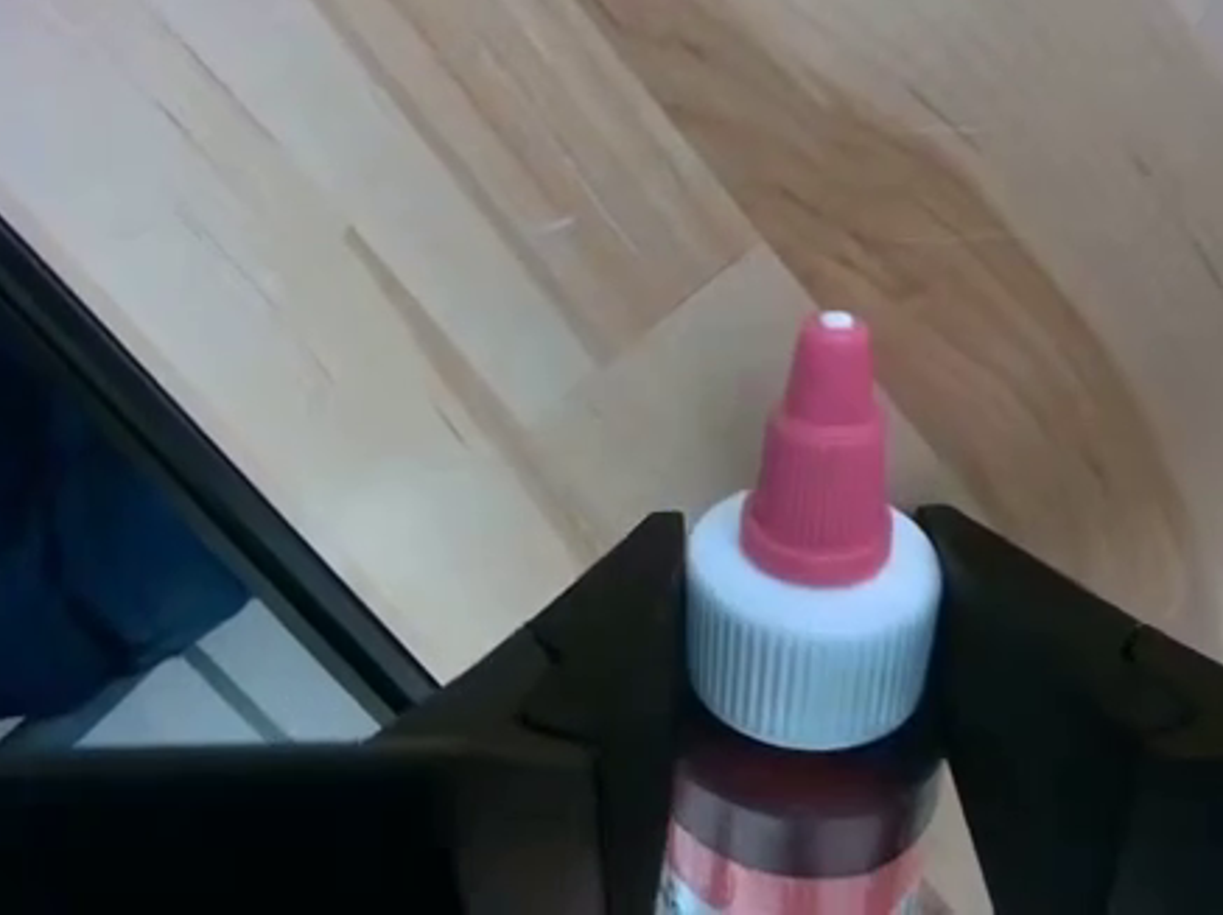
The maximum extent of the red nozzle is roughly 2.7 cm.
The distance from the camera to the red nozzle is 9.1 cm.
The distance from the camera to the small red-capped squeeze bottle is 9.2 cm.
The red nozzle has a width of 1.2 cm.
